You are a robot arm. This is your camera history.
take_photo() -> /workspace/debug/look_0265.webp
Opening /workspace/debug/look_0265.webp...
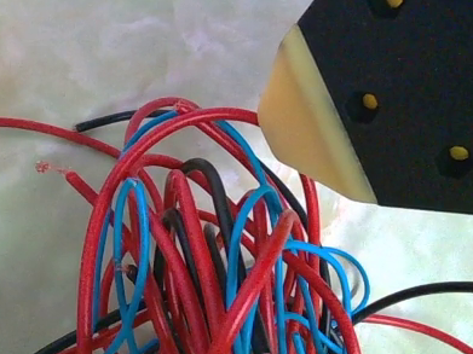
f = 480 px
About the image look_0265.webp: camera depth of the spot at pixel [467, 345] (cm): 18
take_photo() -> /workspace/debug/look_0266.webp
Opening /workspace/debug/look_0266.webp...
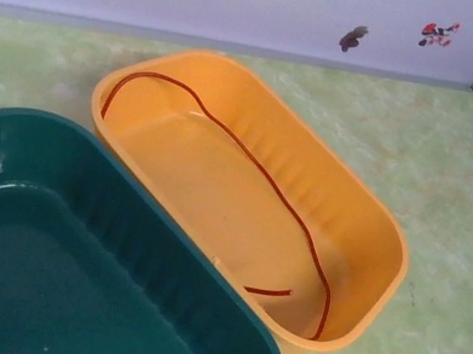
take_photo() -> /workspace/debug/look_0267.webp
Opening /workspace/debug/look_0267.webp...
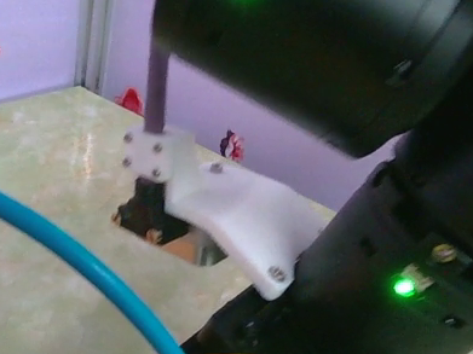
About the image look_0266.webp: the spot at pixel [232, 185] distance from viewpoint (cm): 41
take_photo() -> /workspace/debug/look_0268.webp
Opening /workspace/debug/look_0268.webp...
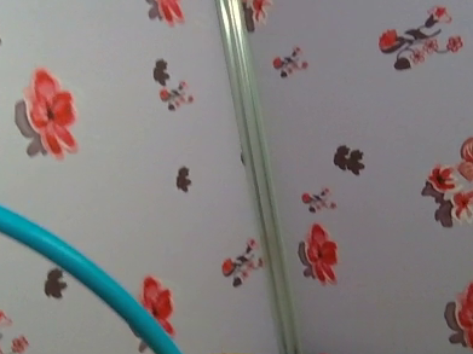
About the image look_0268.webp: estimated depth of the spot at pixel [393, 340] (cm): 81
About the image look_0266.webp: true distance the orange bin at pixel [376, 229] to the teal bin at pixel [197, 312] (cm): 17
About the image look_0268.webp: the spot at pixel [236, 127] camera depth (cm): 89
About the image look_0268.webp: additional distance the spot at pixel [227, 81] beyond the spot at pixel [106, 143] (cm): 18
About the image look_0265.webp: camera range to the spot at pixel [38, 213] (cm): 16
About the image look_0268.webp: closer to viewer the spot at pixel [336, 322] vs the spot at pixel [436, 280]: spot at pixel [436, 280]
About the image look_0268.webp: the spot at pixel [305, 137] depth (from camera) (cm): 84
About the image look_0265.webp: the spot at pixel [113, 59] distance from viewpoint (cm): 19
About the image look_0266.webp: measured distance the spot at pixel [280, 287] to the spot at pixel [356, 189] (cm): 10
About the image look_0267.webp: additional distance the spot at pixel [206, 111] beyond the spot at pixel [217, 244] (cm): 48
